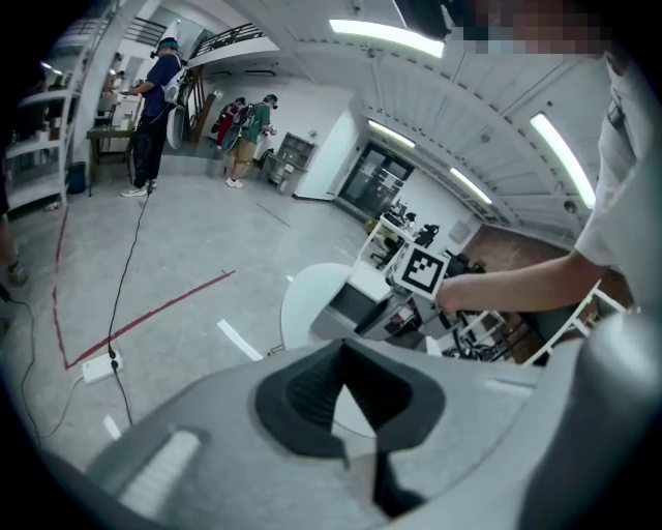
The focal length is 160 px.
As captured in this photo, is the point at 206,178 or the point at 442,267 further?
the point at 206,178

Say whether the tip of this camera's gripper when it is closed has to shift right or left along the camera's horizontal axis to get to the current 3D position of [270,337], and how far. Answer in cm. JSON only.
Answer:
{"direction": "left", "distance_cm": 40.7}

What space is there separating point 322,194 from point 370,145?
239.1 cm

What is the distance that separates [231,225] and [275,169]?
240.8cm

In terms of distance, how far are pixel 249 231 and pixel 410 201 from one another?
456.2 cm

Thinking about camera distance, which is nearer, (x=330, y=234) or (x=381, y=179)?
(x=330, y=234)

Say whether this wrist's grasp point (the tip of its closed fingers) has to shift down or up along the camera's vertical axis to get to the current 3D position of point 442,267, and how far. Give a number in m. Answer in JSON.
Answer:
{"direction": "up", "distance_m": 0.047}

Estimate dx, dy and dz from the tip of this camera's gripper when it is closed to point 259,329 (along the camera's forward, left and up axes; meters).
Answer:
(0.746, 0.479, -0.355)

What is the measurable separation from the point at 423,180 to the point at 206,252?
5.433 meters

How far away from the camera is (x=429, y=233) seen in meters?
2.480

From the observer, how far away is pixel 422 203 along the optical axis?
168.18 inches

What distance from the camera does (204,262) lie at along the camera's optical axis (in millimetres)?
947

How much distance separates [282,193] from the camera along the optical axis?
305.6cm

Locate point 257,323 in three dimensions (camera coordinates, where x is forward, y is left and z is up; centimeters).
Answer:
(87.8, 49.3, -37.7)

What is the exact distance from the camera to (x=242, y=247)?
1302 mm

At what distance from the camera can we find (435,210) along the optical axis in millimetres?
4221

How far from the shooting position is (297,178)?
10.055 feet

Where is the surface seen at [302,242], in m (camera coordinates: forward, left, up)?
(1.960, 0.428, 0.263)

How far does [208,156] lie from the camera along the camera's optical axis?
1.917 metres

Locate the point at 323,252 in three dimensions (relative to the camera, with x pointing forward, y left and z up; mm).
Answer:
(2067, 170, 150)

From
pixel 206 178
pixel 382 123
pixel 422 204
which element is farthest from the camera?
pixel 422 204

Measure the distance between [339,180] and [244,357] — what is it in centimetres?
507.4

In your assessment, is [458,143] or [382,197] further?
[382,197]

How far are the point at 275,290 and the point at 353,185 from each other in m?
4.756

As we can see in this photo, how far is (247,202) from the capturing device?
2.010 m

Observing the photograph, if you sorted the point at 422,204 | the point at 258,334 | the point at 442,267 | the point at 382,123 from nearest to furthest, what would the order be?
the point at 442,267 < the point at 258,334 < the point at 382,123 < the point at 422,204

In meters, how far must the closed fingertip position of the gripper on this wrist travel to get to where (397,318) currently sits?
0.150
